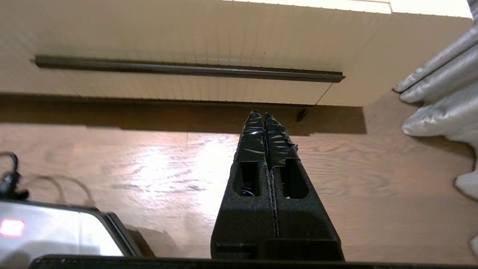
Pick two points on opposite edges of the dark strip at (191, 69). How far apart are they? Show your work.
Actual span ~ 59.3 cm
Edge pixels: (33, 61), (343, 77)
Apparent span = sqrt((343 - 33)**2 + (77 - 61)**2) = 310 px
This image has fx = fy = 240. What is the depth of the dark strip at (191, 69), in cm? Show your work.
Depth = focal length * actual span / apparent span = 240 * 59.3 / 310 = 45.9 cm
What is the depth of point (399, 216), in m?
0.68
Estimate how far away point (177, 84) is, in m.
0.54
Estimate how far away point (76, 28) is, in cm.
38.0
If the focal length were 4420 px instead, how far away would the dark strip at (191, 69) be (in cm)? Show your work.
Depth = focal length * actual span / apparent span = 4420 * 59.3 / 310 = 845.5 cm
